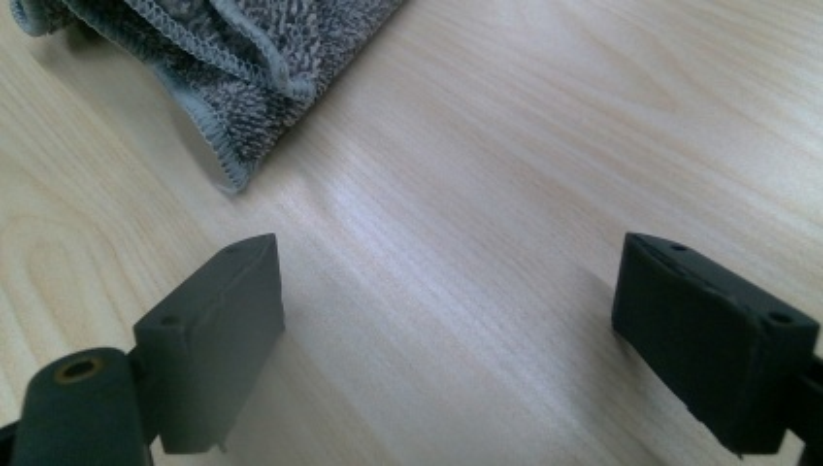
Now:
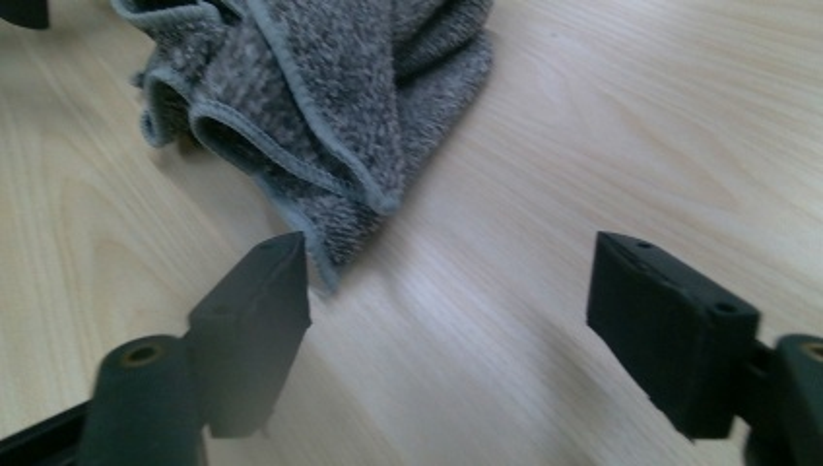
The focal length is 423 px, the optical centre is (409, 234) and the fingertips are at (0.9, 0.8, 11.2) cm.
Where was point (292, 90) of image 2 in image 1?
out of view
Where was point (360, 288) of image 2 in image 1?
[274, 188]
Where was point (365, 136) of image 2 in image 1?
[275, 13]
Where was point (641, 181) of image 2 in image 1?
[581, 81]
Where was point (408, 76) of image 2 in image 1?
out of view
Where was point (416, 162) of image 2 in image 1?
[338, 52]
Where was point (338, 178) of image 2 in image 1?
[245, 61]
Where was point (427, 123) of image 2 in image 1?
[353, 12]
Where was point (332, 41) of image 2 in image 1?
out of view
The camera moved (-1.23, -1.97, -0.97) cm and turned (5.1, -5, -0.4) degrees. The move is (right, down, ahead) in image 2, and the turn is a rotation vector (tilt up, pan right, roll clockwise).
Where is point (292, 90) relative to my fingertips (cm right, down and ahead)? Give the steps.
In image 1: out of view, so can't triangulate
Depth ≈ 12.5 cm
Right of the camera = (x - centre x) * depth / focal length = (292 - 409) * 12.5 / 423 = -3.5 cm
Down from the camera = (y - centre y) * depth / focal length = (90 - 234) * 12.5 / 423 = -4.3 cm
From the fingertips = (right, down, depth) - fingertips = (-3.5, -4.3, 12.5) - (0.9, 0.8, 11.2) = (-4.4, -5.1, 1.3) cm
If I closed now, would that point be between the fingertips? no
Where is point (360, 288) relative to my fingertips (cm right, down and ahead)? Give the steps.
In image 1: (274, 188)
Lens distortion: small
With the camera's turn undone = (274, 188) rotated by (-5.1, 5, 0.4) degrees = (315, 226)
Shift in y = 226 - 288 = -62 px
Pixels from centre = 226 - 234 = -8 px
Depth = (focal length * move down - pixels from centre * move ahead) / shift = (423 * (-1.97) - (-8) * (-0.97)) / (-62) = (-833.31 - 7.76) / (-62) = -841.07 / (-62) = 13.6 cm
Right of the camera = (x - centre x) * depth / focal length = (360 - 409) * 13.6 / 423 = -1.6 cm
Down from the camera = (y - centre y) * depth / focal length = (288 - 234) * 13.6 / 423 = 1.7 cm
From the fingertips = (right, down, depth) - fingertips = (-1.6, 1.7, 13.6) - (0.9, 0.8, 11.2) = (-2.5, 0.9, 2.4) cm
If I closed now, would that point be between the fingertips? no
